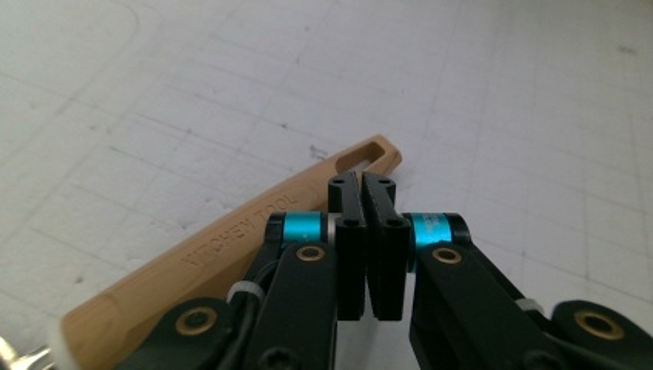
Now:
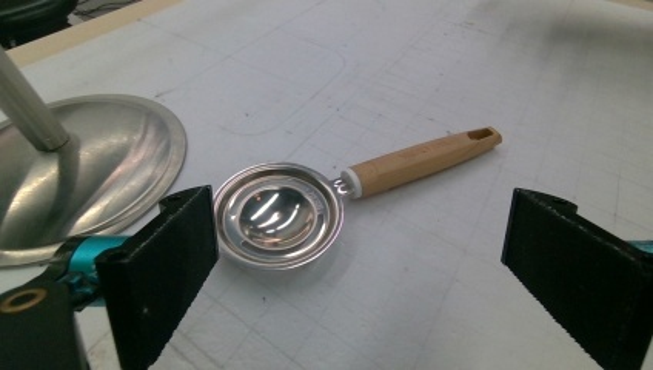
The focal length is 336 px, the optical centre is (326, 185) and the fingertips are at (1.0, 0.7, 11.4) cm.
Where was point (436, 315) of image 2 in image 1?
out of view
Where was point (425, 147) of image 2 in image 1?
[245, 220]
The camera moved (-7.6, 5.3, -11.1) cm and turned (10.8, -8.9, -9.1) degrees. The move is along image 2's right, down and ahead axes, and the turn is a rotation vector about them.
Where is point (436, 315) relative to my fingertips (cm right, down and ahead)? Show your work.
Match in image 1: out of view, so can't triangulate
Depth by eye ≈ 16.4 cm
Right of the camera = (x - centre x) · depth / focal length = (436 - 326) · 16.4 / 336 = 5.4 cm
Down from the camera = (y - centre y) · depth / focal length = (315 - 185) · 16.4 / 336 = 6.3 cm
From the fingertips = (right, down, depth) - fingertips = (5.4, 6.3, 16.4) - (1.0, 0.7, 11.4) = (4.4, 5.6, 5.0) cm
Between the fingers? no
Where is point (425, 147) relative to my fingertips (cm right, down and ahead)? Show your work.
Match in image 1: (245, 220)
Lens distortion: small
With the camera's turn undone = (245, 220) rotated by (-10.8, 8.9, 9.1) degrees = (287, 275)
Disparity in x = 287 - 425 = -138 px
Pixels from centre = 287 - 326 = -39 px
Depth = (focal length · move right - pixels from centre · move ahead) / disparity = (336 · (-7.6) - (-39) · (-11.1)) / (-138) = (-2553.6 - 432.9) / (-138) = -2986.5 / (-138) = 21.6 cm
Right of the camera = (x - centre x) · depth / focal length = (425 - 326) · 21.6 / 336 = 6.4 cm
Down from the camera = (y - centre y) · depth / focal length = (147 - 185) · 21.6 / 336 = -2.4 cm
From the fingertips = (right, down, depth) - fingertips = (6.4, -2.4, 21.6) - (1.0, 0.7, 11.4) = (5.4, -3.1, 10.2) cm
Between the fingers? no
